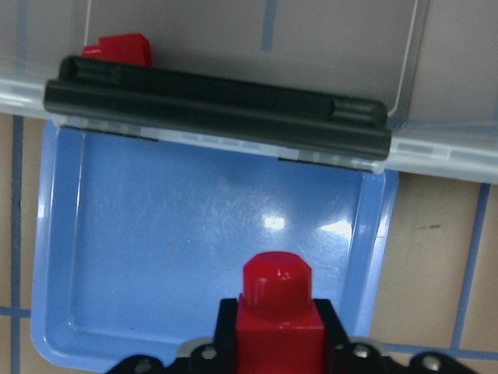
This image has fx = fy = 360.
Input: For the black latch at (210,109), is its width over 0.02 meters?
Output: Yep.
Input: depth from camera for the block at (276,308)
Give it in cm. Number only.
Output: 13.0
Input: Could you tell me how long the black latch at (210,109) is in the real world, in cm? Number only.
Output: 17.8
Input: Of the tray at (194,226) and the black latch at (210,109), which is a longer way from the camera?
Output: tray
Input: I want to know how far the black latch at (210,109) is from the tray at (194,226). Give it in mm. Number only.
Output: 202
